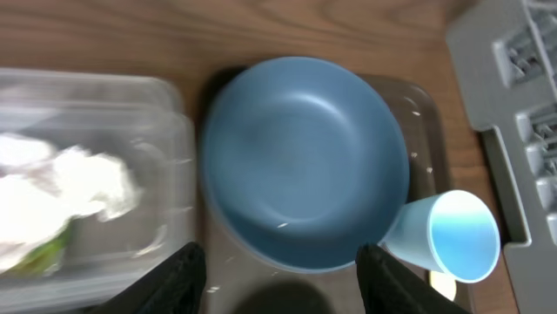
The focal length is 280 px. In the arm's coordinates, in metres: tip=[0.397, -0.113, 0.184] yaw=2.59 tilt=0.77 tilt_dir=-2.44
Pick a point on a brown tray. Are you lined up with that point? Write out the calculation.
Brown tray: pixel (244, 280)
Spot straight below the gripper: (223, 242)
Gap right in the picture ≈ 0.022 m
Gap up in the picture ≈ -0.034 m
Picture right, in the arm's axes = (cos(yaw), sin(yaw)) = (cos(2.59), sin(2.59)) = (-0.852, 0.524)
Picture up, in the arm's axes = (-sin(yaw), cos(yaw)) = (-0.524, -0.852)
Move = gap right × picture right + gap up × picture up = 0.022 × (-0.852, 0.524) + (-0.034) × (-0.524, -0.852) = (-0.001, 0.040) m
Target = tip + move = (0.397, -0.113) + (-0.001, 0.040) = (0.396, -0.073) m
Distance to move = √((-0.001)² + 0.040²) = 0.040 m
Lined up (within 0.02 m)? 0.040 ≥ 0.02, so no
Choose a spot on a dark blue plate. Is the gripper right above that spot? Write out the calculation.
Dark blue plate: pixel (305, 160)
Spot straight below the gripper: (223, 242)
Gap right in the picture ≈ 0.082 m
Gap up in the picture ≈ 0.086 m
Picture right, in the arm's axes = (cos(yaw), sin(yaw)) = (cos(2.59), sin(2.59)) = (-0.852, 0.524)
Picture up, in the arm's axes = (-sin(yaw), cos(yaw)) = (-0.524, -0.852)
Move = gap right × picture right + gap up × picture up = 0.082 × (-0.852, 0.524) + 0.086 × (-0.524, -0.852) = (-0.115, -0.030) m
Target = tip + move = (0.397, -0.113) + (-0.115, -0.030) = (0.282, -0.143) m
Distance to move = √((-0.115)² + (-0.030)²) = 0.119 m
Lined up (within 0.02 m)? 0.119 ≥ 0.02, so no
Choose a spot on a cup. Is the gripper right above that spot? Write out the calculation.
Cup: pixel (441, 238)
Spot straight below the gripper: (223, 242)
Gap right in the picture ≈ 0.221 m
Gap up in the picture ≈ 0.003 m
Picture right, in the arm's axes = (cos(yaw), sin(yaw)) = (cos(2.59), sin(2.59)) = (-0.852, 0.524)
Picture up, in the arm's axes = (-sin(yaw), cos(yaw)) = (-0.524, -0.852)
Move = gap right × picture right + gap up × picture up = 0.221 × (-0.852, 0.524) + 0.003 × (-0.524, -0.852) = (-0.190, 0.113) m
Target = tip + move = (0.397, -0.113) + (-0.190, 0.113) = (0.207, 0.000) m
Distance to move = √((-0.190)² + 0.113²) = 0.221 m
Lined up (within 0.02 m)? 0.221 ≥ 0.02, so no
